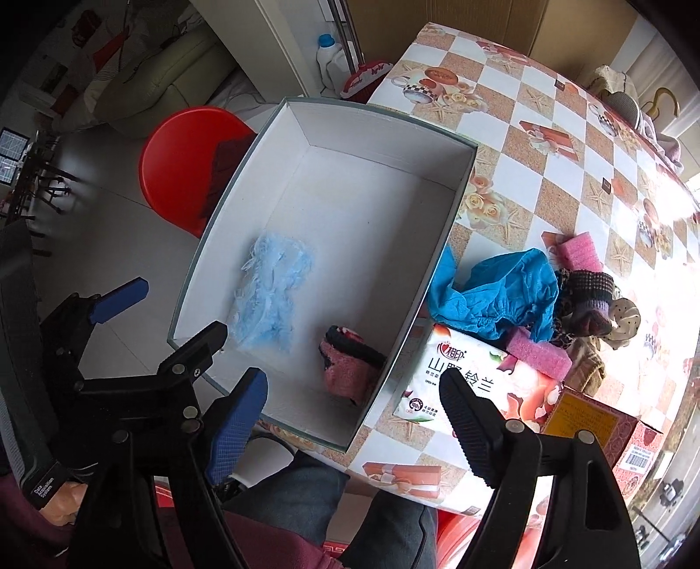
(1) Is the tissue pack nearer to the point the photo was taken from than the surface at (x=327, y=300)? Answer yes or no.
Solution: yes
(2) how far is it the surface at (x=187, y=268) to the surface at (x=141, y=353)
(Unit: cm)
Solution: 55.3 cm
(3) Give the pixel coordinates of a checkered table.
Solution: (x=525, y=109)
